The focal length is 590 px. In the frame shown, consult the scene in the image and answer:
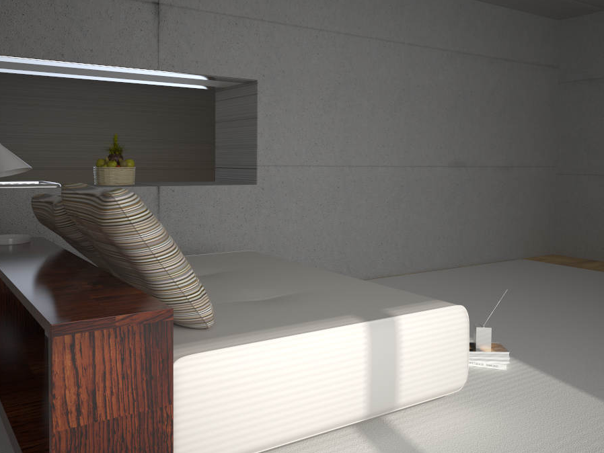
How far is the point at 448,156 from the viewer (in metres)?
6.81

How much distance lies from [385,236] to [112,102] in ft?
15.5

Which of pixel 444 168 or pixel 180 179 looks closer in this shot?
pixel 444 168

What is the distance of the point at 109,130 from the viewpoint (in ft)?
28.3

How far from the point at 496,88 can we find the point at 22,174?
20.7ft

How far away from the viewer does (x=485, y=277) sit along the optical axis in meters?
6.46

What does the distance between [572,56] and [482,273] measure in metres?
3.32

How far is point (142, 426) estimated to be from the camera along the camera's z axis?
2056 mm

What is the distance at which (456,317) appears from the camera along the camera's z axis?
2.96 m

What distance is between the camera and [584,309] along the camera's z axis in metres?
5.09

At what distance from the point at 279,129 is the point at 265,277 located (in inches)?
87.8

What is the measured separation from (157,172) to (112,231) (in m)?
7.03

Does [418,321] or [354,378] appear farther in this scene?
[418,321]

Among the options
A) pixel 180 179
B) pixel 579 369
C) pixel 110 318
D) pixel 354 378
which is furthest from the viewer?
pixel 180 179

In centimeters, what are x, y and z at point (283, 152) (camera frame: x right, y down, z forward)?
(-17, -70, 555)

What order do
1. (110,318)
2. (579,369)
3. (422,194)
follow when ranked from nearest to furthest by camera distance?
(110,318) → (579,369) → (422,194)

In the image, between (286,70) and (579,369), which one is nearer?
(579,369)

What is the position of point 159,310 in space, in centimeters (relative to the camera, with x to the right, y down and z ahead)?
(-49, 29, 205)

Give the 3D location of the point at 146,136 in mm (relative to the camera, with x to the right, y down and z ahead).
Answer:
(-2367, -1375, 8950)

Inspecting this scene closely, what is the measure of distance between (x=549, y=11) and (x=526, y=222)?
8.80ft

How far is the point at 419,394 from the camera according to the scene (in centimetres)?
286

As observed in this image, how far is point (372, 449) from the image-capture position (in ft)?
8.56

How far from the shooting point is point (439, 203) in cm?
680
